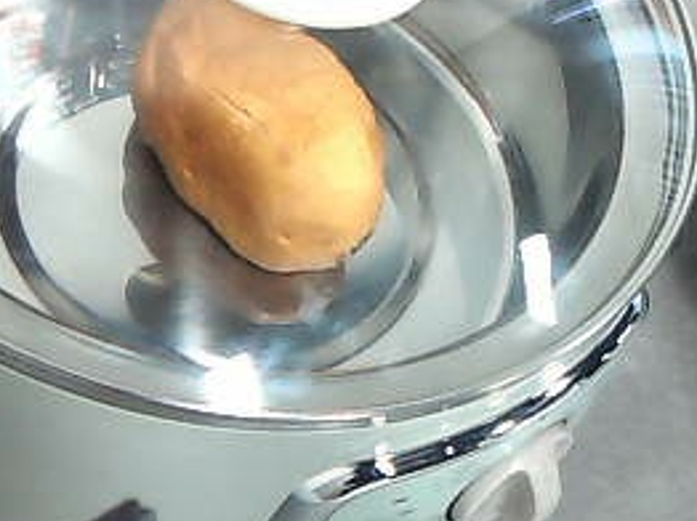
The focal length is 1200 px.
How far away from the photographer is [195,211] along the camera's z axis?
0.39m

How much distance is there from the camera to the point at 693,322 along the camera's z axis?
1.539 ft

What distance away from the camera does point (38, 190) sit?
390 mm

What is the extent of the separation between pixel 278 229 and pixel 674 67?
0.414ft

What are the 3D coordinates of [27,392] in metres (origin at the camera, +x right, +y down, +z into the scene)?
(-0.065, 0.027, 0.264)

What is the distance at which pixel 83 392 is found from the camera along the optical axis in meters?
0.26

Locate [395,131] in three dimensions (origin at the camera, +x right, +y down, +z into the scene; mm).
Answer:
(16, -46, 431)

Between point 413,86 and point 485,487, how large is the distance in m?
0.18

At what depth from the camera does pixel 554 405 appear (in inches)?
11.73

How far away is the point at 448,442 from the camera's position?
11.21 inches

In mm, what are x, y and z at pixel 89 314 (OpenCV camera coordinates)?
(-75, 16, 375)

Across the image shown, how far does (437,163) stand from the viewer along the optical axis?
43.0 centimetres

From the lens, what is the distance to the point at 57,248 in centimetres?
38.2

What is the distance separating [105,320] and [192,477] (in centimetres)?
10.7

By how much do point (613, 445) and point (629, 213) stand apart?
0.14m

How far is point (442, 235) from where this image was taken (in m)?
0.42

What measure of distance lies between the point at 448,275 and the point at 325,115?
85mm

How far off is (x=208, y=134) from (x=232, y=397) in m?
0.11
